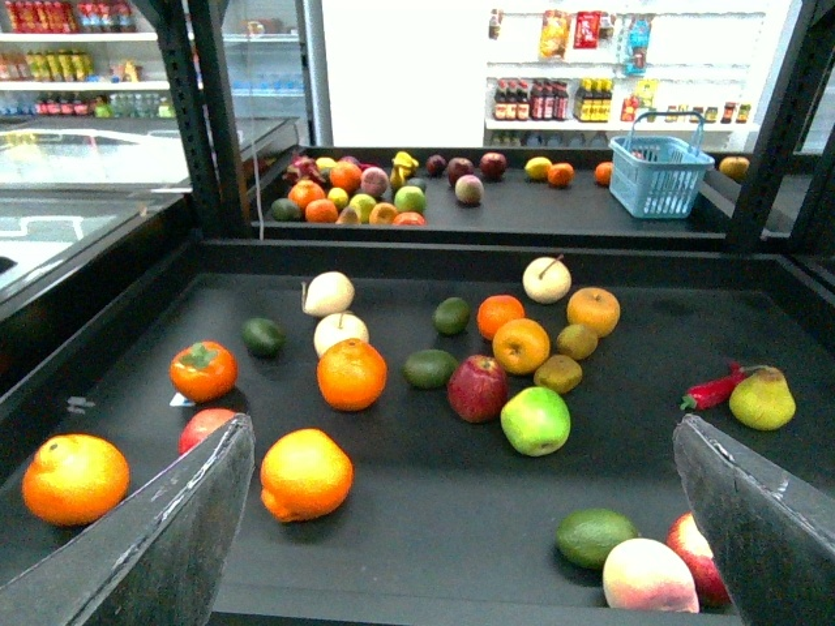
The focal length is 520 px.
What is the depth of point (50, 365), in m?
0.70
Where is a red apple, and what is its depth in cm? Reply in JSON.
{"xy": [476, 387], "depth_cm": 67.6}
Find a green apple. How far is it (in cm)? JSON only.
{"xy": [535, 417], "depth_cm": 62.3}
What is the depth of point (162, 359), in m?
0.83
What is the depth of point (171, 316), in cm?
94.8
